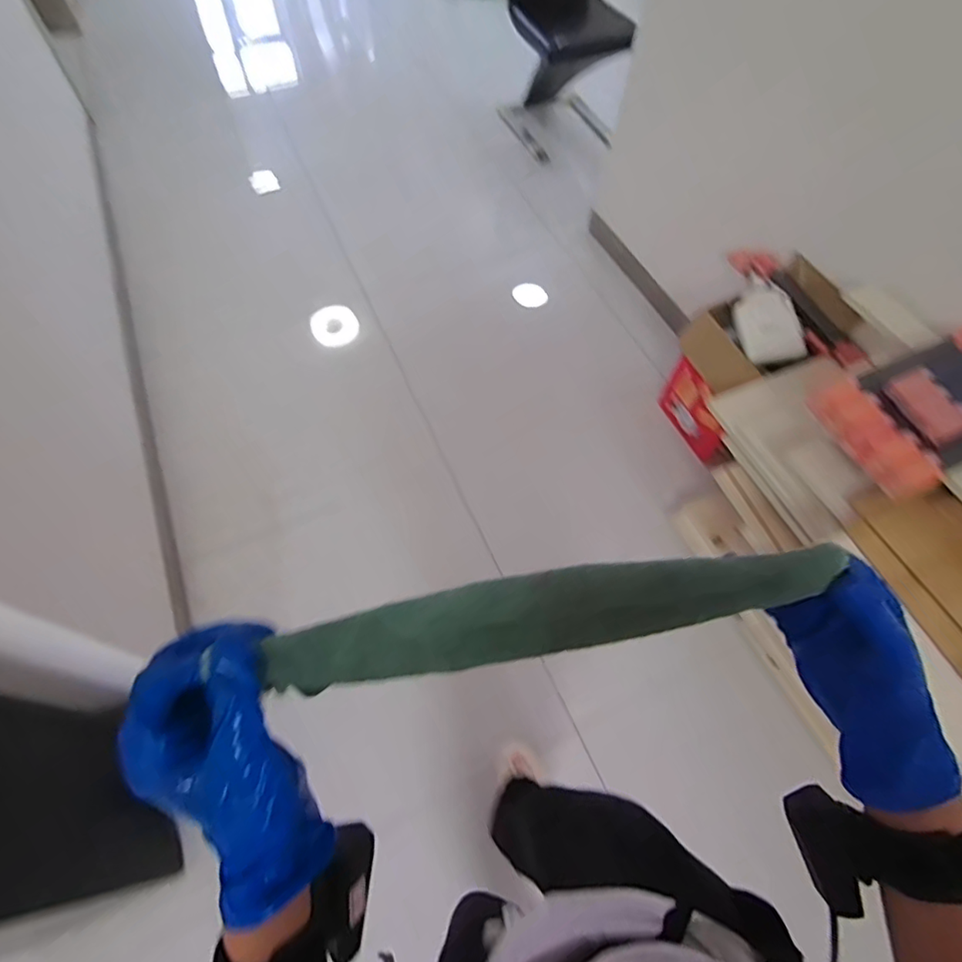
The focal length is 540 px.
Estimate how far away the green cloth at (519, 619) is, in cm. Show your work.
Opposite edges: (263, 662), (848, 561)
True size ≈ 35.9 cm
Apparent size = √((848 - 263)² + (662 - 561)²) = 594 px
Depth = focal length × true size / apparent size = 540 × 35.9 / 594 = 32.6 cm
